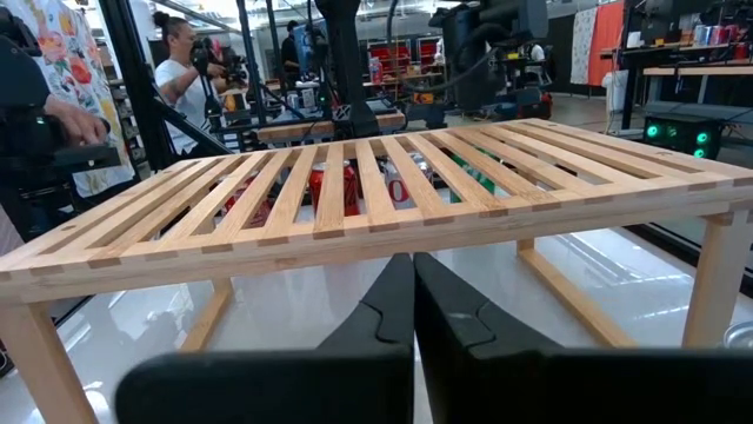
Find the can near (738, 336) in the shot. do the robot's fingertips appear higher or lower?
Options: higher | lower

higher

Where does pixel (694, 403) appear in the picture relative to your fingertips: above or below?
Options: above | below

below

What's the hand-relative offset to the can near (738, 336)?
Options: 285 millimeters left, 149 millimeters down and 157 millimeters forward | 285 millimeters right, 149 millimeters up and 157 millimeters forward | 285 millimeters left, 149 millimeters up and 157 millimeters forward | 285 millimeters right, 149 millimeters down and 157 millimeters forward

285 millimeters right, 149 millimeters down and 157 millimeters forward

